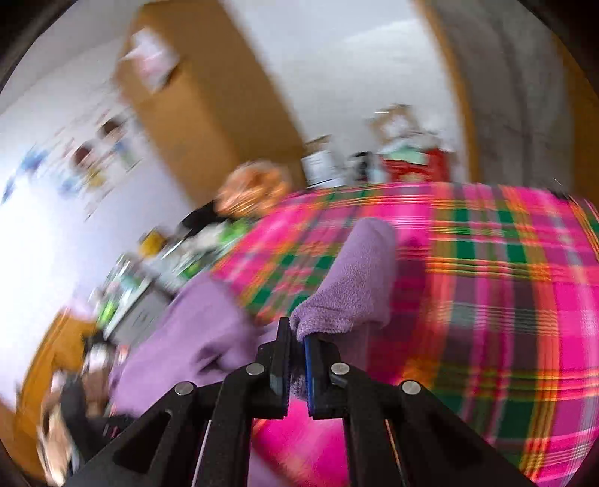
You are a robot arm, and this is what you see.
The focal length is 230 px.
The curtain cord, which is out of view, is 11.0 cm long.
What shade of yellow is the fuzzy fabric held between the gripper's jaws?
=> It's light purple, not yellow.
closest to cam between the surface at <421, 192> and the point at <351, 289>? Reply in plain English.
=> The point at <351, 289> is nearer.
depth of the surface at <420, 253>
(Unit: inches) Reply in plain English.
=> 9.8 in.
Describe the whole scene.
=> A black gripper is pinching a piece of soft fabric over a bed-like surface with a brightly checked cover. Assorted household clutter and a tall brown piece of furniture or box stand behind it, near pale walls. Some cartoon-like figures decorate the wall on the left.
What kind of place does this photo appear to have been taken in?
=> A cluttered room in a home
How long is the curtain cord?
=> 11.0 cm
